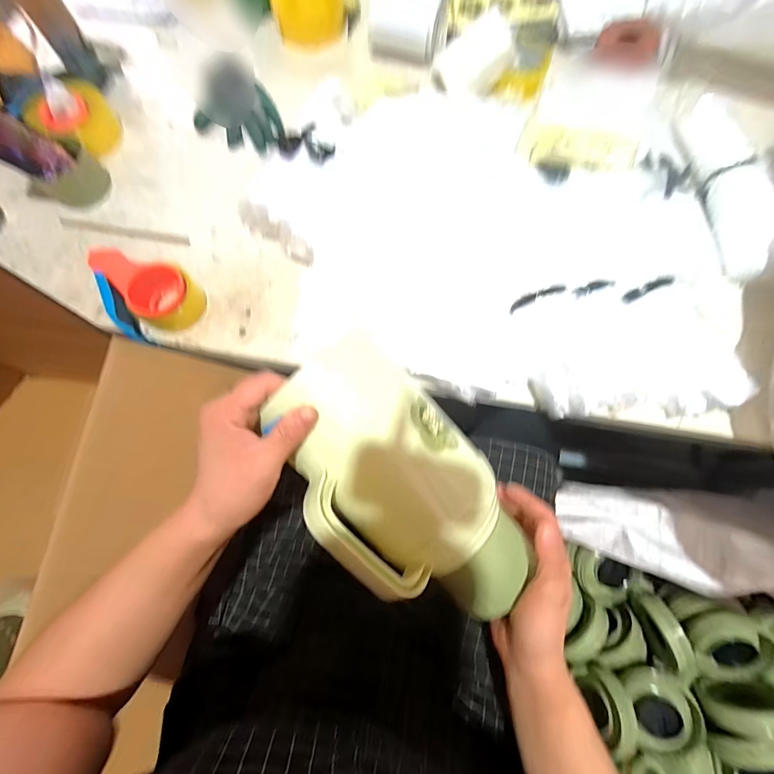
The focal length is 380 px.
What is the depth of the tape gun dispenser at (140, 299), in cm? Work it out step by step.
Edges: (90, 269), (207, 299)
Physical size: about 17.5 cm
Size in the image = sqrt((207 - 90)^2 + (299 - 269)^2) = 121 px
Depth = focal length * physical size / size in the image = 380 * 17.5 / 121 = 55.0 cm
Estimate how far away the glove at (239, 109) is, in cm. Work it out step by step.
Edges: (231, 54), (231, 148)
Physical size: about 17.0 cm
Size in the image = 148 - 54 = 94 px
Depth = focal length * physical size / size in the image = 380 * 17.0 / 94 = 68.7 cm
